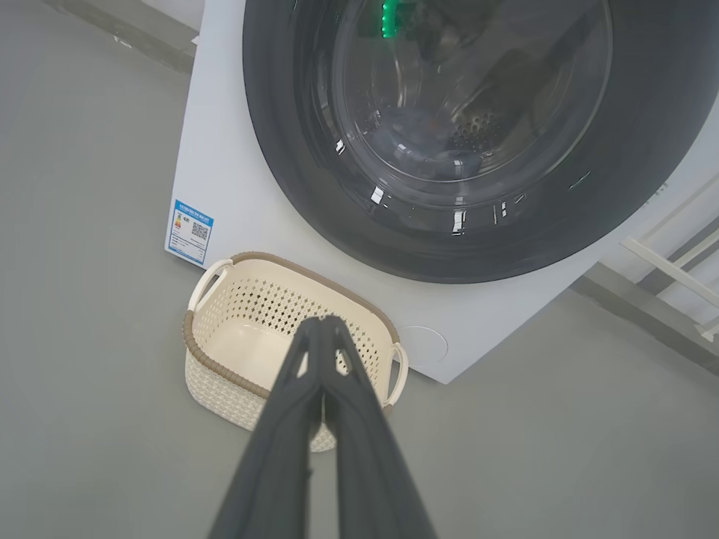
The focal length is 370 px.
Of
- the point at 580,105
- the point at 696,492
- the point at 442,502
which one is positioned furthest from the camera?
the point at 696,492

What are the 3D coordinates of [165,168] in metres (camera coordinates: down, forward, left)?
(-0.218, 0.748, 0.415)

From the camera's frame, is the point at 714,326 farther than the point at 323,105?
Yes

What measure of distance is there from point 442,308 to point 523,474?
34.0 centimetres

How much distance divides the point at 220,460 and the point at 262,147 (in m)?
0.390

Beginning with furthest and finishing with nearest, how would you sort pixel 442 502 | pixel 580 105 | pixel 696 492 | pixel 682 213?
pixel 682 213, pixel 696 492, pixel 442 502, pixel 580 105

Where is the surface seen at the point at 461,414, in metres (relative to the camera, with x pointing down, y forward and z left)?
(0.266, 0.685, -0.187)

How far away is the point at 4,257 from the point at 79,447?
0.309 metres

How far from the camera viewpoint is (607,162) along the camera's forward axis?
394mm

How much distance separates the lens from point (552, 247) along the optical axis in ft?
1.467

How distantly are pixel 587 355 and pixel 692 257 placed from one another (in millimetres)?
670

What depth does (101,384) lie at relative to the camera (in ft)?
1.431

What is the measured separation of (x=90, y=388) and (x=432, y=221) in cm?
48.0

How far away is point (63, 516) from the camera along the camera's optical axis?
335mm

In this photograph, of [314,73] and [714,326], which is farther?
[714,326]

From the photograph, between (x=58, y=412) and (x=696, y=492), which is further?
(x=696, y=492)

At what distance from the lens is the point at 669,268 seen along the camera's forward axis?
4.413 ft

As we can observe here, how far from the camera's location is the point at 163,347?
1.665 ft

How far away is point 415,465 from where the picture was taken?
1.836ft

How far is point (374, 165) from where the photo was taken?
0.486 metres

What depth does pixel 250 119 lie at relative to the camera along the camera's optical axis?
444mm

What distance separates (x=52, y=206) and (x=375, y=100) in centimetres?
56.0

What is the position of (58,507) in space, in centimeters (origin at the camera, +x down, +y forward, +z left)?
(24.3, 33.9, 30.4)
